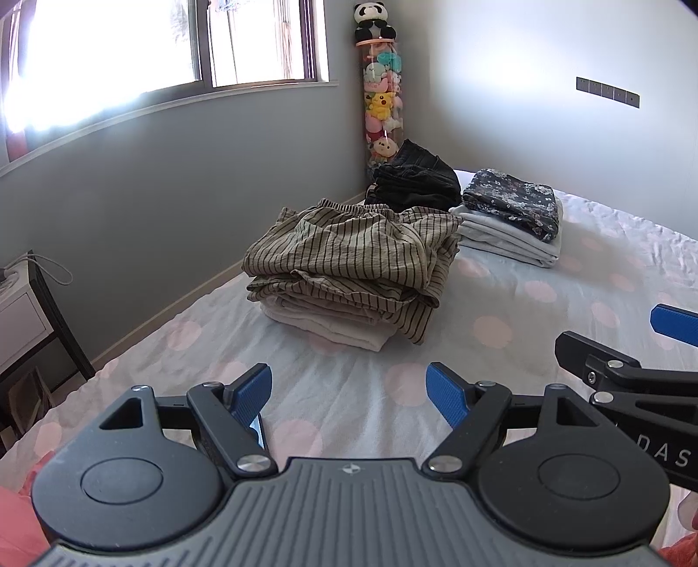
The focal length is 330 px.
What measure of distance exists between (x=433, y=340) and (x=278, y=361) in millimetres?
235

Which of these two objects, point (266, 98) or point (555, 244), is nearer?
point (555, 244)

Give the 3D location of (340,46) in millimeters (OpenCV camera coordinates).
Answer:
(-64, -1589, 1685)

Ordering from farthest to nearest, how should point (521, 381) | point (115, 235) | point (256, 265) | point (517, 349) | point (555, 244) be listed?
point (115, 235) → point (555, 244) → point (256, 265) → point (517, 349) → point (521, 381)

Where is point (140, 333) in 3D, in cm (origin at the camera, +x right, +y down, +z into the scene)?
(-92.1, 19.1, 120.1)

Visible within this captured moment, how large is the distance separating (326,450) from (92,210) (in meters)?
1.19

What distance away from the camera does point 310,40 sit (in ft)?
5.22

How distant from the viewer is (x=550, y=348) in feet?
1.46

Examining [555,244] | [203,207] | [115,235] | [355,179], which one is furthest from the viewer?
[355,179]

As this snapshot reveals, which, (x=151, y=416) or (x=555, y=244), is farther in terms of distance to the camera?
(x=555, y=244)

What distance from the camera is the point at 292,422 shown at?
1.225 feet

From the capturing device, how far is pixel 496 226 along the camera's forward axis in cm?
64.7

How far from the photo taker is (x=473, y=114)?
1817 millimetres

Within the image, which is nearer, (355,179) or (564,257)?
(564,257)

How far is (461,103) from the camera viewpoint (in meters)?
1.83

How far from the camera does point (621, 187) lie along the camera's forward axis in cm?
144.3

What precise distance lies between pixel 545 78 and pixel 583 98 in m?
0.27

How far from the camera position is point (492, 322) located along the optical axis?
1.658 ft

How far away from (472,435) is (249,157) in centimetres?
163.6

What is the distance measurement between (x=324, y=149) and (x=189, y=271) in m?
1.10

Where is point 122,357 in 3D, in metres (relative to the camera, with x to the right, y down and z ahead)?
(-0.412, 0.123, 0.473)

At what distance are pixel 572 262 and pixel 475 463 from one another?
0.78 metres

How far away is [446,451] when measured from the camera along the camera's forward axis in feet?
0.21
